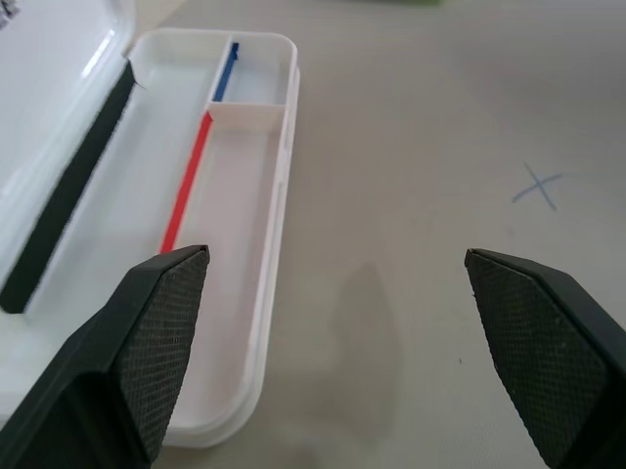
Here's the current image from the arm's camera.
Between pixel (58, 301) and pixel (518, 393), the one that lies farther from the camera is pixel (58, 301).
Weighing pixel (110, 377) against pixel (228, 455) for camera distance, the nearer is pixel (110, 377).
The distance between the camera and pixel (45, 261) comes out to 6 inches.
From the viewpoint of this photo, pixel (164, 251) is 6 inches away.
In camera coordinates, pixel (66, 233) has a depth of 6 inches.
